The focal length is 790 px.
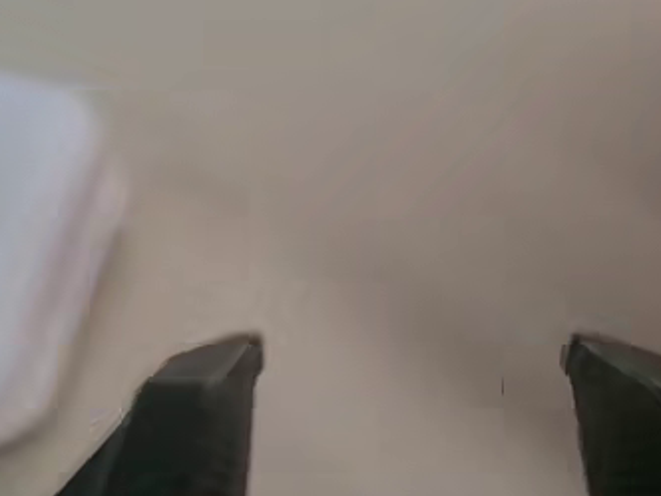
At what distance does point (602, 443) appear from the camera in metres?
0.086

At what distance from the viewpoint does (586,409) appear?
9.2 centimetres

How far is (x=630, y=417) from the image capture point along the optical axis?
0.077m

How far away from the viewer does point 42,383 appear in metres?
0.166

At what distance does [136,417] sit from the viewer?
0.071 metres

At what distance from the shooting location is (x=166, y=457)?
0.066m

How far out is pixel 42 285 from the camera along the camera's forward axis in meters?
0.165
